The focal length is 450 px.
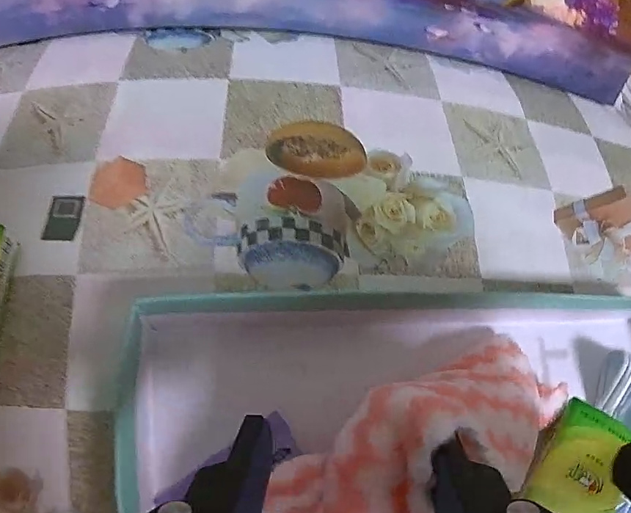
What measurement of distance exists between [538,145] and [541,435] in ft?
0.65

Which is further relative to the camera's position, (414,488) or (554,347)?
(554,347)

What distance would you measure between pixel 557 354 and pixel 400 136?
15.3 cm

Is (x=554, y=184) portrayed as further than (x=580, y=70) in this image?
No

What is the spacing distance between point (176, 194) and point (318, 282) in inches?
3.29

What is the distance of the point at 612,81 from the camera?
31.3 centimetres

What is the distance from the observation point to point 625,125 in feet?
1.07

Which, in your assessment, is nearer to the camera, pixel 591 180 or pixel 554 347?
pixel 554 347

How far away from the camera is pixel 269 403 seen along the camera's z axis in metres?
0.18

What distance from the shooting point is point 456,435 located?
0.11 metres

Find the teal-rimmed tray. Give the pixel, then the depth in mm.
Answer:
(126,367), 156 mm

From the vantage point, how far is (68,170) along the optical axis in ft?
0.70

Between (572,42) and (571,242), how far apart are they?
0.17 meters

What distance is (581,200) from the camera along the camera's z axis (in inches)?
10.62

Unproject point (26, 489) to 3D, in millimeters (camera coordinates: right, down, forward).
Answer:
(-129, 96, 147)

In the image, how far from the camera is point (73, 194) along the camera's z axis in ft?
0.69

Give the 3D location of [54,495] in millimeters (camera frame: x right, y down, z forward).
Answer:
(-115, 97, 149)

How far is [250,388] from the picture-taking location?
182 mm
